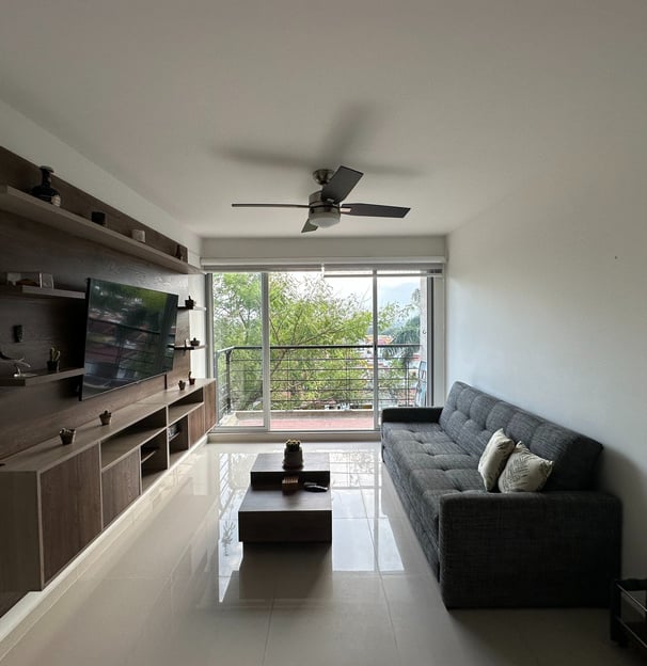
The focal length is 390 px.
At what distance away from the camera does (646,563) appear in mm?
1817

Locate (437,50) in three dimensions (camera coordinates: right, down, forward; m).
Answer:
(0.42, -1.05, 1.47)

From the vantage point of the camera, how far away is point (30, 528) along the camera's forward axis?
63.4 inches

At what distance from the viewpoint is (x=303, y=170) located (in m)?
2.58

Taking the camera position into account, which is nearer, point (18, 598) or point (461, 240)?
point (18, 598)

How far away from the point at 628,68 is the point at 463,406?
255 cm

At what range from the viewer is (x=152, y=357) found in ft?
10.1

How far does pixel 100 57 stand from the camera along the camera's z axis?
149 cm

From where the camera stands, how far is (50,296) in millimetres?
1900

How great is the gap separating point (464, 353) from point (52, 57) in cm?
384

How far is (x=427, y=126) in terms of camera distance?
2.04 m

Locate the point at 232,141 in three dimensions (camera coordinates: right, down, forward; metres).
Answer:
(-0.50, -1.06, 2.17)

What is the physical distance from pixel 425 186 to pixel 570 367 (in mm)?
1599

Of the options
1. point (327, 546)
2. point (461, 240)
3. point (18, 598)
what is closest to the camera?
point (18, 598)

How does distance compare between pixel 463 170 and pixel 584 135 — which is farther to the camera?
pixel 463 170

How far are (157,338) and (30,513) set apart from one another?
1.70 metres

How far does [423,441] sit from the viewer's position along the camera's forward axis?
3.34 meters

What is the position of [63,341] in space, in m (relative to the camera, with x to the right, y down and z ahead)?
(-1.43, 0.04, 2.17)

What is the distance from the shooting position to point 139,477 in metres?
2.55

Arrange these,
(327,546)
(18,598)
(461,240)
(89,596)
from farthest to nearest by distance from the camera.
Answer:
(461,240) → (327,546) → (89,596) → (18,598)

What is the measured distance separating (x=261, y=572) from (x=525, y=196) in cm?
304

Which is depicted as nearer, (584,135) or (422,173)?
(584,135)

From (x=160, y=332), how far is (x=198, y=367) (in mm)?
1358
